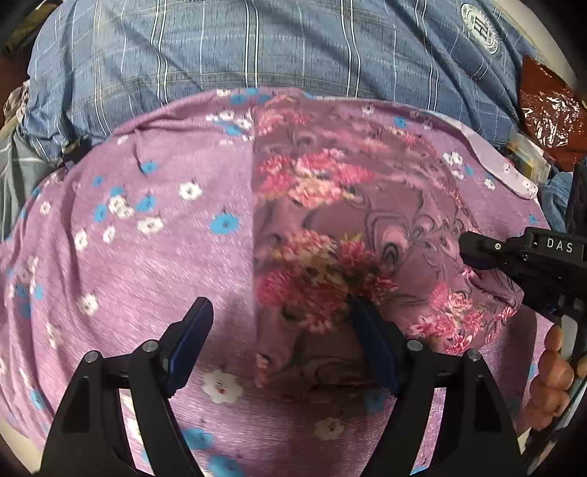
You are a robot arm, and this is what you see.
> how much deeper in the frame is the spot at (x=211, y=57) than the spot at (x=354, y=427)
Answer in centimeters.
15.4
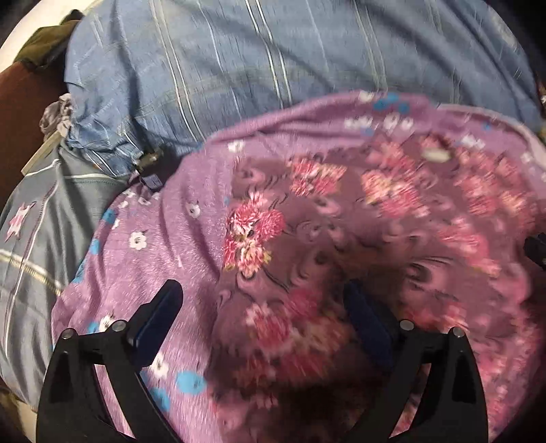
> how much deeper in the frame is the spot at (x=113, y=99) than the spot at (x=211, y=48)
Answer in centimeters.
3.4
